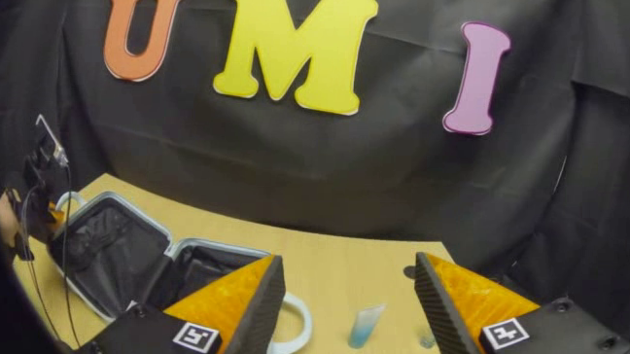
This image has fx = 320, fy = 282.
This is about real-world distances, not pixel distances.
**how far between point column 233, row 123 and point column 511, row 138
Answer in a sentence.**
The straight-line distance between point column 233, row 123 and point column 511, row 138 is 77 centimeters.

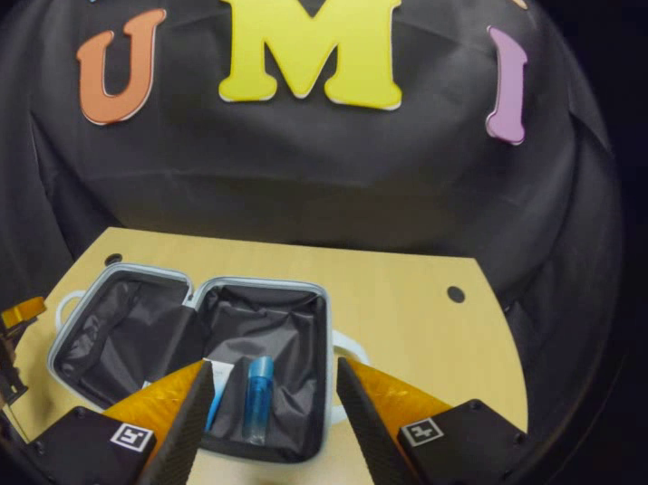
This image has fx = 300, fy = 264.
**how far between point column 207, row 93 and point column 388, row 188
Answer in a sentence.**
The straight-line distance between point column 207, row 93 and point column 388, row 188 is 46 centimeters.

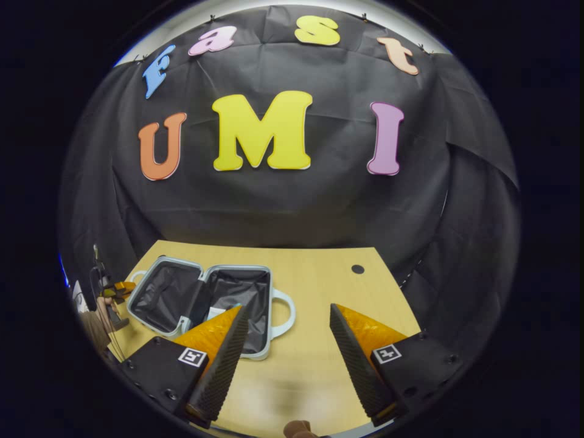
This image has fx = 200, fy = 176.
**how far between point column 254, row 212 and point column 426, row 188
Answer in a sentence.**
The straight-line distance between point column 254, row 212 and point column 426, row 188 is 81 centimeters.

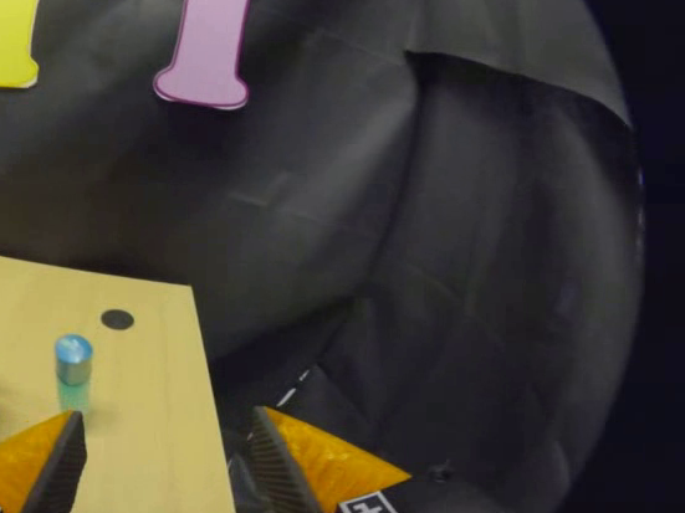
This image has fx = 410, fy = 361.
**how far between point column 65, row 47 and point column 143, row 256
Answer in a sentence.**
The straight-line distance between point column 65, row 47 and point column 143, row 256 is 48 centimeters.

